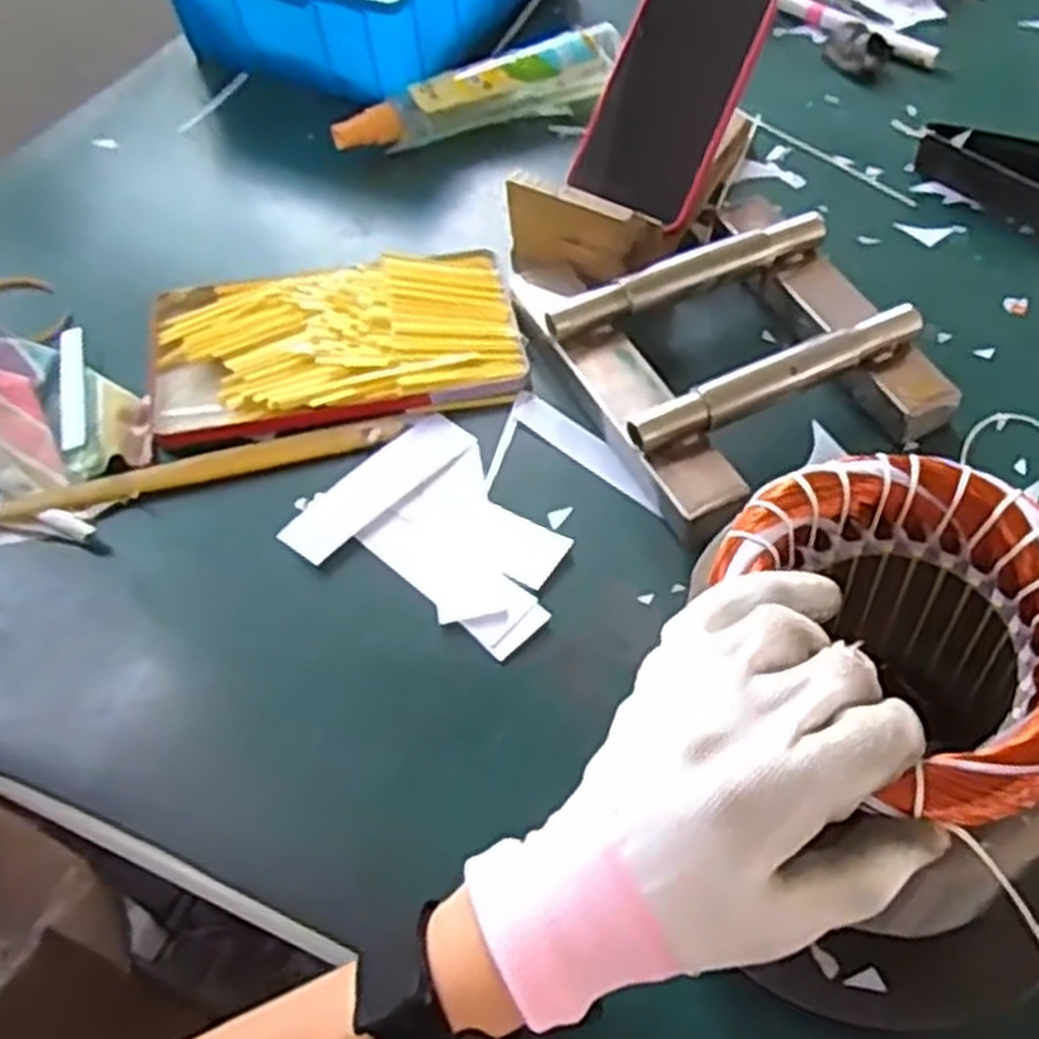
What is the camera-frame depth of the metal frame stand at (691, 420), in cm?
55.5
